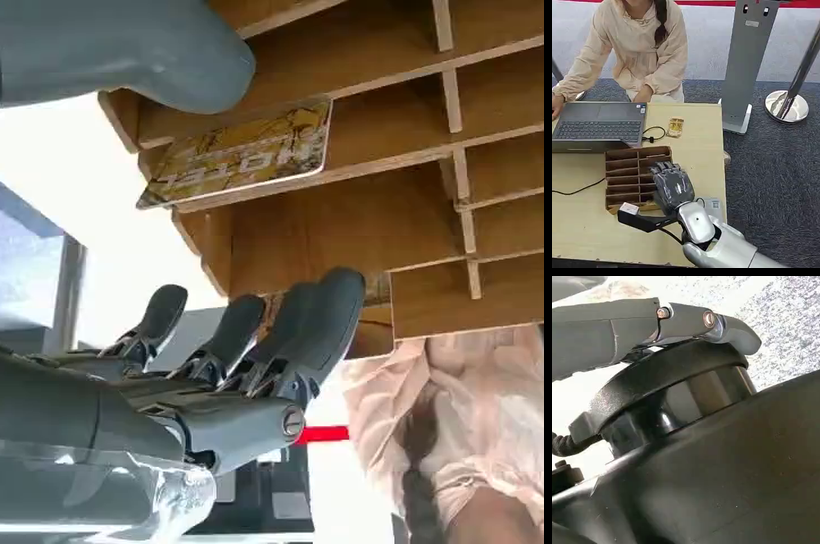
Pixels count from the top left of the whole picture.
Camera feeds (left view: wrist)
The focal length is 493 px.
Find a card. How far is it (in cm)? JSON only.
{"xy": [240, 154], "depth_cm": 14.2}
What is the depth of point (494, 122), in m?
0.15
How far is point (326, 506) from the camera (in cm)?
279.0
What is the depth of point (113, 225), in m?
0.41
